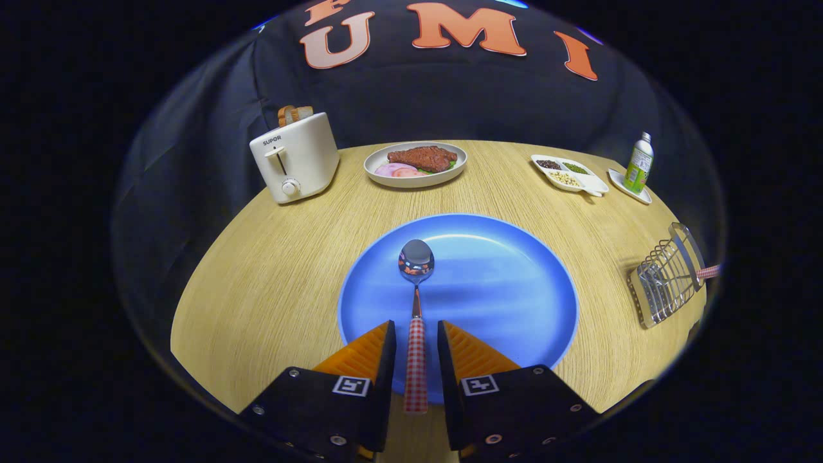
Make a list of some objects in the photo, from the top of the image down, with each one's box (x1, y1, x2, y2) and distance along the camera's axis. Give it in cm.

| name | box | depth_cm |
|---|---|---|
| bread slice | [278, 105, 294, 127] | 28.7 |
| white toaster | [249, 113, 339, 204] | 29.9 |
| white divided plate | [363, 141, 467, 188] | 42.7 |
| cooked meat | [388, 146, 457, 173] | 37.9 |
| blue plate | [338, 214, 579, 404] | 19.2 |
| spoon with checkered handle | [398, 239, 435, 414] | 20.4 |

